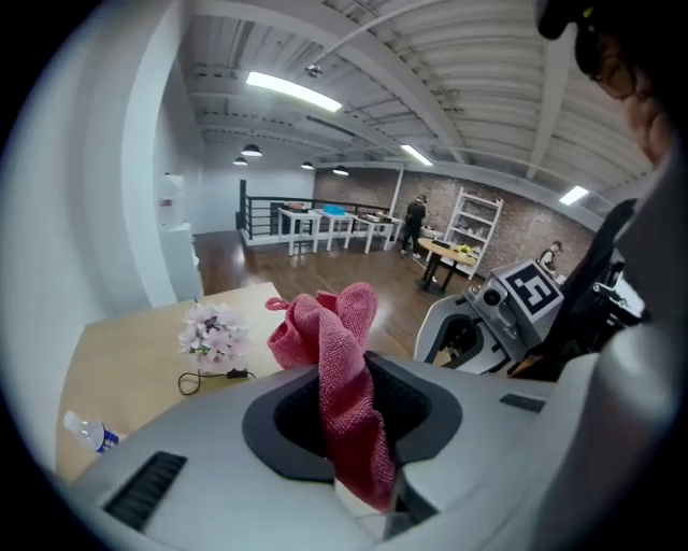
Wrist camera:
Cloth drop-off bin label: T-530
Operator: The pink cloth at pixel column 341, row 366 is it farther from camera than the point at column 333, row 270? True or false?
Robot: false
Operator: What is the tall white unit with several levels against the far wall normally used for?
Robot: It is a shelving unit, normally used for storing or displaying things.
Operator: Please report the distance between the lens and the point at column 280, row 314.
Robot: 0.62 metres
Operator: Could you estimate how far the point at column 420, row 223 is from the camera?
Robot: 3.53 metres
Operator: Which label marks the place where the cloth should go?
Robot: The cloth should go to the bin labelled T-530.
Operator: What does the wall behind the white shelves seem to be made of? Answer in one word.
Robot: Brick
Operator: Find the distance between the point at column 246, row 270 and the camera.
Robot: 2.23 metres
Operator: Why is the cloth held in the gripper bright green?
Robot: The cloth isn't green; it is a pinkish red.
